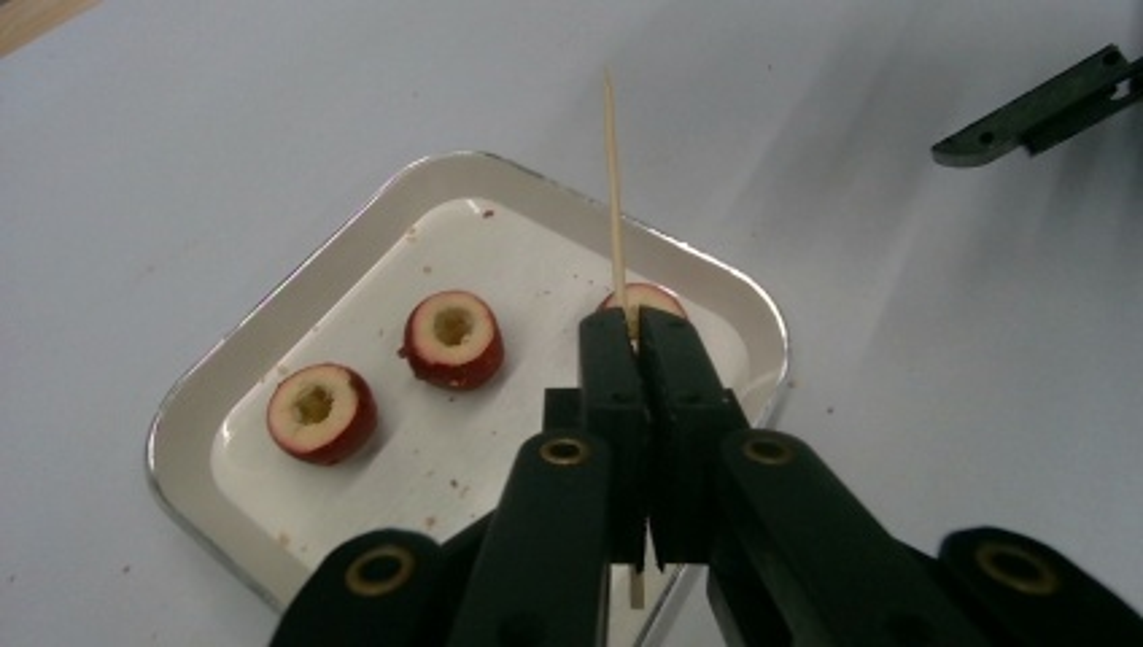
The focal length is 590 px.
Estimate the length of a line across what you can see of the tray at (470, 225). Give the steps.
True size ≈ 15.2 cm
Opposite edges: (217, 558), (590, 199)
Size in the image = √((590 − 217)² + (558 − 199)²) = 518 px
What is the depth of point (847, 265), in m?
0.21
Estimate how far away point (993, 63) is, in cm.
25.9
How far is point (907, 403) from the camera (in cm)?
18.2
